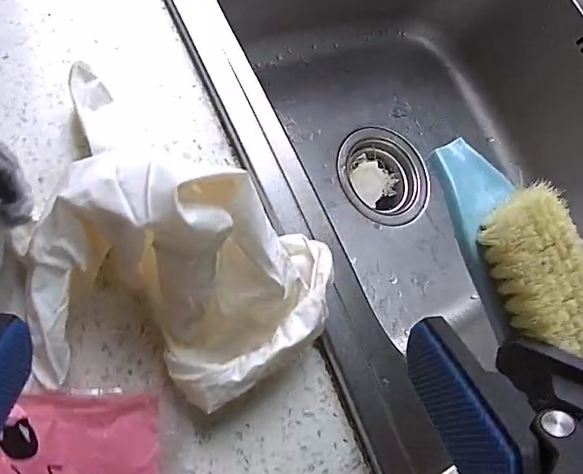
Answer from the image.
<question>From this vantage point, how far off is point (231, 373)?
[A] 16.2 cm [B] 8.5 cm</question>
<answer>A</answer>
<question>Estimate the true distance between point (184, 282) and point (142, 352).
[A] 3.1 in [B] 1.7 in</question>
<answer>B</answer>
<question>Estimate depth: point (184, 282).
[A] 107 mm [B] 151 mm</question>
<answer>B</answer>
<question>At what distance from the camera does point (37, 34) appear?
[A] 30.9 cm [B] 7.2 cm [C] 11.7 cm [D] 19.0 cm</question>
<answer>D</answer>
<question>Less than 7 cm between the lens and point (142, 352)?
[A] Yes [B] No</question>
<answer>B</answer>
